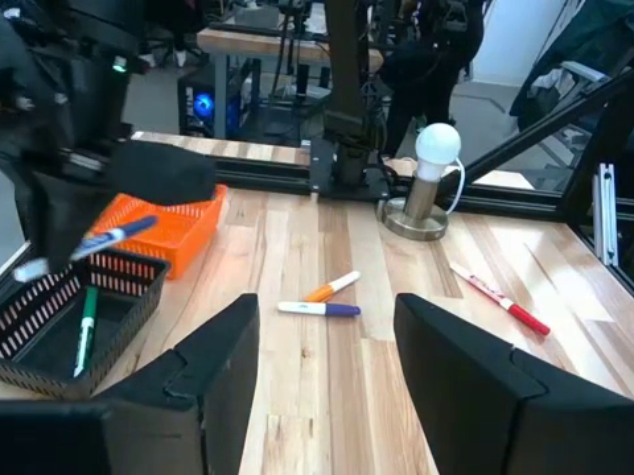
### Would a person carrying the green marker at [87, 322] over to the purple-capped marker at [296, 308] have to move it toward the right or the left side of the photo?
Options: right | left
right

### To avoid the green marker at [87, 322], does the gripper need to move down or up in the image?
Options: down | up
up

